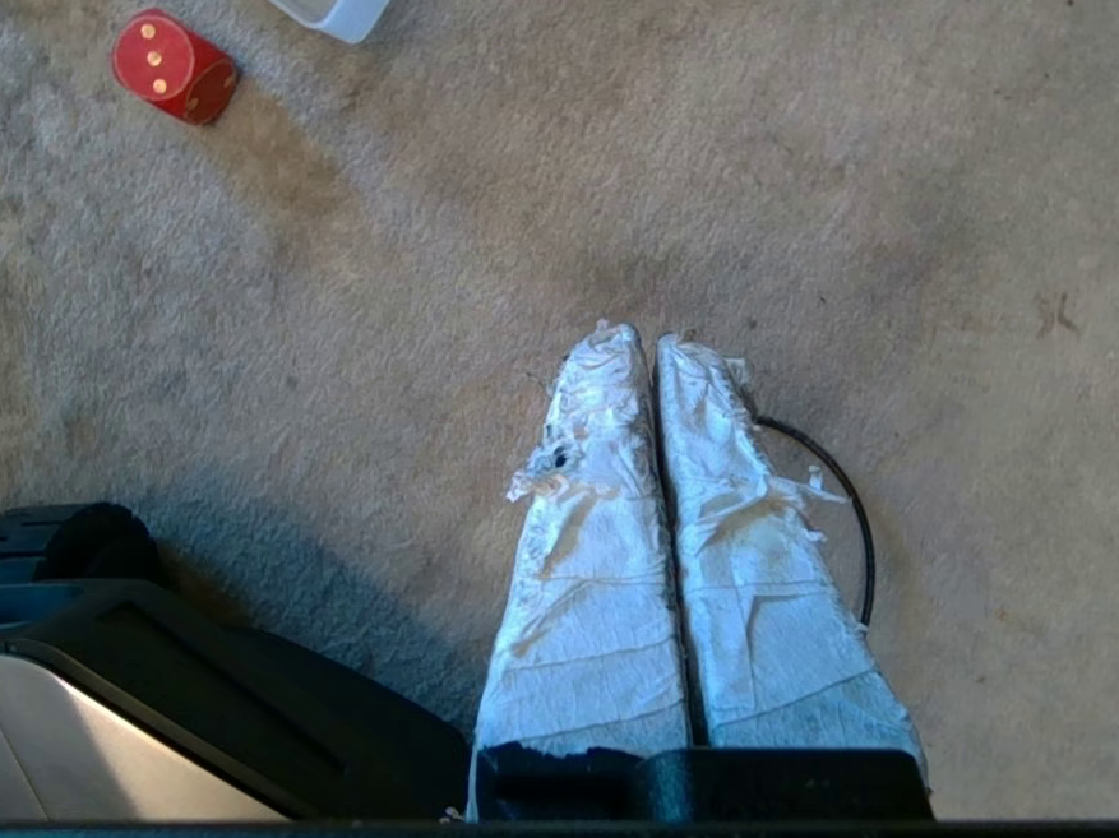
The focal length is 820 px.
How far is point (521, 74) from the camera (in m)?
0.507
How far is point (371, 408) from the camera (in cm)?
54.1
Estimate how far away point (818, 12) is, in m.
0.498
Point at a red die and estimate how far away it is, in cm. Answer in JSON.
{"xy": [174, 68], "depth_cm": 46.2}
